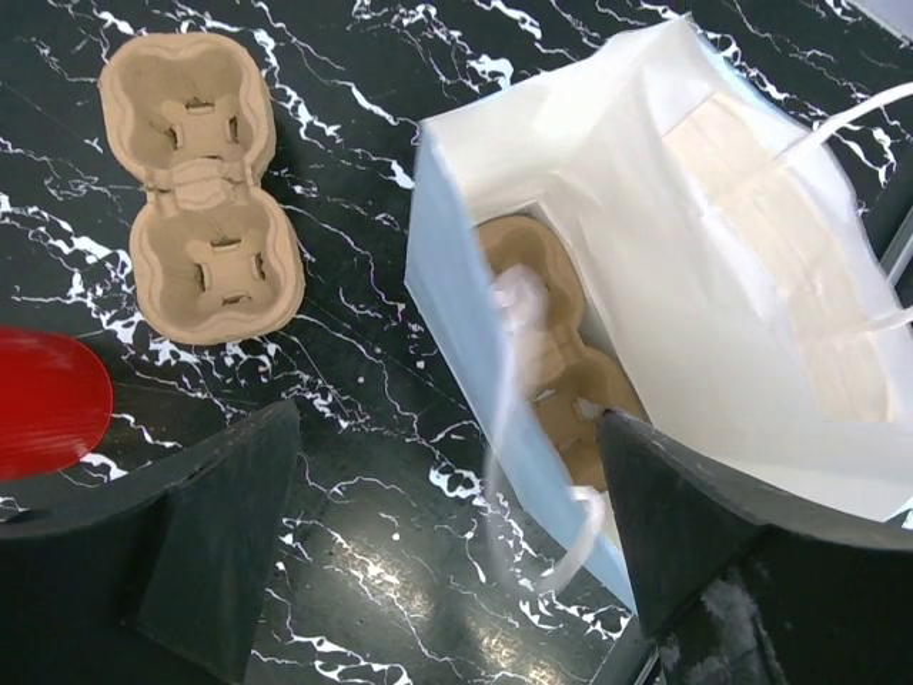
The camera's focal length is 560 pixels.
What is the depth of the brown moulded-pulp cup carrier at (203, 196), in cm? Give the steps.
Actual span: about 21.6 cm
Edge pixels: (174, 34), (230, 340)
Apparent span = sqrt((230 - 174)^2 + (340 - 34)^2) = 311 px
Distance = focal length * actual span / apparent span = 560 * 21.6 / 311 = 38.9 cm
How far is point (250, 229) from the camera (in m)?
0.41
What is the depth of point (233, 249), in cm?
41.7
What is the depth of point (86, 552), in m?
0.06
